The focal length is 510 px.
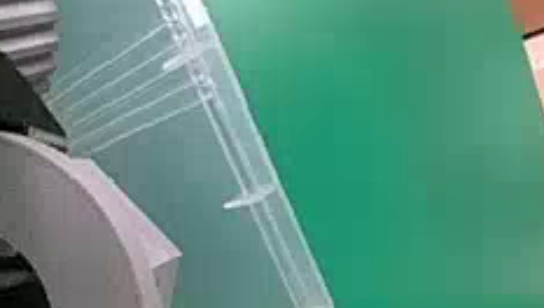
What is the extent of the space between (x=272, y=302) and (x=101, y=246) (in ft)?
0.242

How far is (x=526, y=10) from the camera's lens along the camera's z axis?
7.903 ft

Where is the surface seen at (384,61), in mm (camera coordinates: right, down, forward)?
(113, -92, 520)

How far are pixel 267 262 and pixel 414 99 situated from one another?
0.424 m

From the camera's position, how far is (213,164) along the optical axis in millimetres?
165

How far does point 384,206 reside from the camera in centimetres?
46.7

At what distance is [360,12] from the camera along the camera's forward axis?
0.507 meters

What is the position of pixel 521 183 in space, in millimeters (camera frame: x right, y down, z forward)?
(364, 43, 732)

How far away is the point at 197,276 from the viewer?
0.635 ft

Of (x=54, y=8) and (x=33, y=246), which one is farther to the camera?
(x=54, y=8)

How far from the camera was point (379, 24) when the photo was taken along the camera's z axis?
0.527 meters

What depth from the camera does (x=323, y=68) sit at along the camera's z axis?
446 mm

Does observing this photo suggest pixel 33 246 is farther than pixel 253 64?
No

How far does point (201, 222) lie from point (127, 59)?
6.1cm

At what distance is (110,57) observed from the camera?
0.175 m

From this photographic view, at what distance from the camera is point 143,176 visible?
18.9 cm

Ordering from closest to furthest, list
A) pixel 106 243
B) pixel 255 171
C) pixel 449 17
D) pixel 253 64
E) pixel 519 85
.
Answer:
pixel 106 243
pixel 255 171
pixel 253 64
pixel 449 17
pixel 519 85

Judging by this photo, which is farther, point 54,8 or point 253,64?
point 253,64

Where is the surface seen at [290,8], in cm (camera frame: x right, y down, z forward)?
(1.5, -12.0, 43.2)

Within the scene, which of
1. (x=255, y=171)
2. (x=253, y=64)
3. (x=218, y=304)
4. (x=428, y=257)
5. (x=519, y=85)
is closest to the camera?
(x=255, y=171)

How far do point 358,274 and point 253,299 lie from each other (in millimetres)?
260

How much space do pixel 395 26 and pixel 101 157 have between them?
16.67 inches

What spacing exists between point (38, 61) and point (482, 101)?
24.66 inches
